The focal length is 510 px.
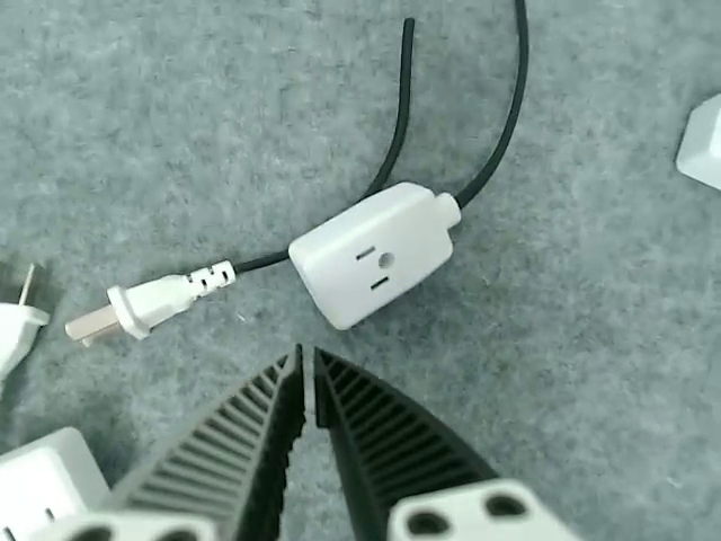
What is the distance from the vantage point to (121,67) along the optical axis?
188mm

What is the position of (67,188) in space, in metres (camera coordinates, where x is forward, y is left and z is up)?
(0.179, 0.102, 0.029)

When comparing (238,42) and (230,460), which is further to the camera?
(238,42)

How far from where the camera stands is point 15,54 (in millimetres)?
185

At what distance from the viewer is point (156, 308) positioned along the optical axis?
15.9cm

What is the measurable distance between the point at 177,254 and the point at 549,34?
0.550 feet

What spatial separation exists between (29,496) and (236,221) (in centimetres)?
10.2

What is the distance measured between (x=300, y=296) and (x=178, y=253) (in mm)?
45

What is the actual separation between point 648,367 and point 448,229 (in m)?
0.09

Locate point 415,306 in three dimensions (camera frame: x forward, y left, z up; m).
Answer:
(0.183, -0.021, -0.013)

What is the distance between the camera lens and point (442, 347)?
0.18 metres

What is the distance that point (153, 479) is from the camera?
3.25 inches

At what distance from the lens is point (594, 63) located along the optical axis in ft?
0.67

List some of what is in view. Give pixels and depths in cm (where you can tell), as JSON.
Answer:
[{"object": "white outlet socket", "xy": [373, 253], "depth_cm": 15.9}, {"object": "white two-prong plug", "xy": [145, 306], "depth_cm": 15.7}, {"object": "black cord", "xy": [507, 132]}]

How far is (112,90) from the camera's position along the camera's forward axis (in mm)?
186

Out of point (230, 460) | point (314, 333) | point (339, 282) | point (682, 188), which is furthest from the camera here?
point (682, 188)

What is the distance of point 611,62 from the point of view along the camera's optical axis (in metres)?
0.20

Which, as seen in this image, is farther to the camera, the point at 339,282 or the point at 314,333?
the point at 314,333
